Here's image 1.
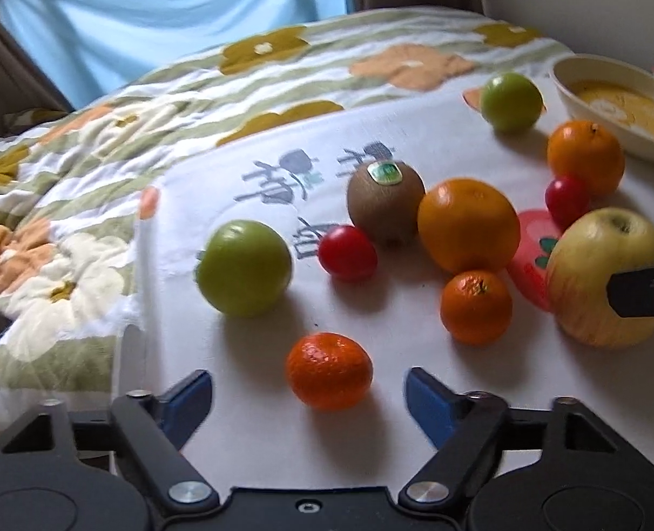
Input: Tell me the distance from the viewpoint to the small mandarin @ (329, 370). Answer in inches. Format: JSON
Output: {"answer_in": 6.6}
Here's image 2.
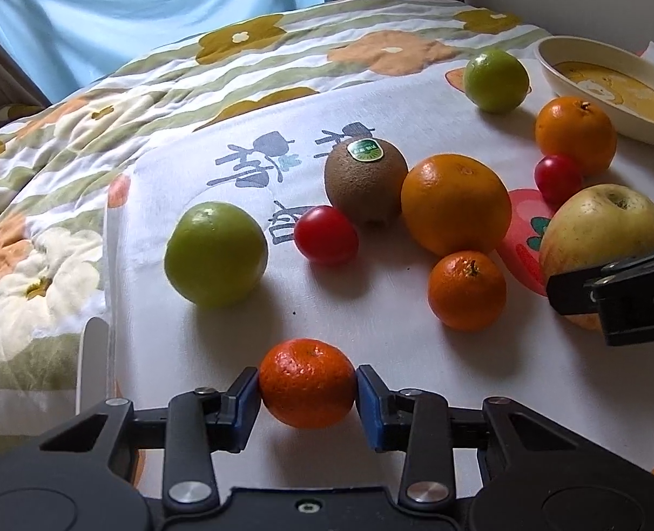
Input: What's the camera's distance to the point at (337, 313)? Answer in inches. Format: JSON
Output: {"answer_in": 7.9}
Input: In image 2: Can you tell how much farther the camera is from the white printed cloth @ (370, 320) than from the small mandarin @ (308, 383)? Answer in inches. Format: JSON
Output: {"answer_in": 2.5}
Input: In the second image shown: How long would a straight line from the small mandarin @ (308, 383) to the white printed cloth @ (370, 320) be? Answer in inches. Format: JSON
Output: {"answer_in": 2.8}
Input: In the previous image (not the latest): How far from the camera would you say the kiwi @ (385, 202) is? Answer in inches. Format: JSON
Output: {"answer_in": 9.0}
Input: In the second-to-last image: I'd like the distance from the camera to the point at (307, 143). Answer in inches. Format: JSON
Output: {"answer_in": 13.6}
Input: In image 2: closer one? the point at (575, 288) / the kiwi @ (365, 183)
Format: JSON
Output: {"answer": "point at (575, 288)"}
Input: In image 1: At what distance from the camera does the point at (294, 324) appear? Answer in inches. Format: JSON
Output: {"answer_in": 8.7}
